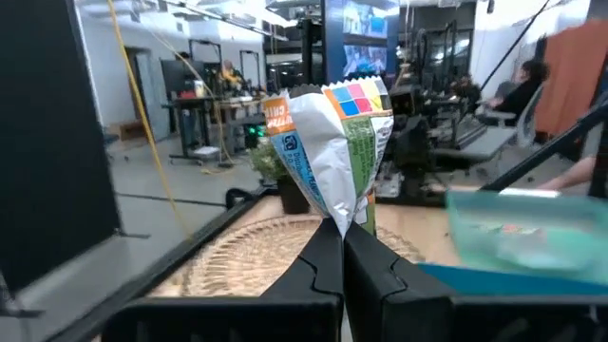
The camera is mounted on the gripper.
Who's farther from the camera here, the spot at pixel (154,221) or the granola bar at (332,153)?
Options: the spot at pixel (154,221) | the granola bar at (332,153)
Answer: the spot at pixel (154,221)
camera to the spot at pixel (142,180) distance pls
Options: 12.2 feet | 8.2 feet
Answer: 12.2 feet
If you measured straight from the spot at pixel (551,47) to the granola bar at (332,153) with a ruler, what would you get?
Options: 3.4 feet | 16.0 feet | 7.4 feet | 1.6 feet
Answer: 16.0 feet
How far is the spot at pixel (303,210) from the spot at pixel (142,180)?
Options: 11.9 feet | 5.6 feet | 2.6 feet
Answer: 11.9 feet
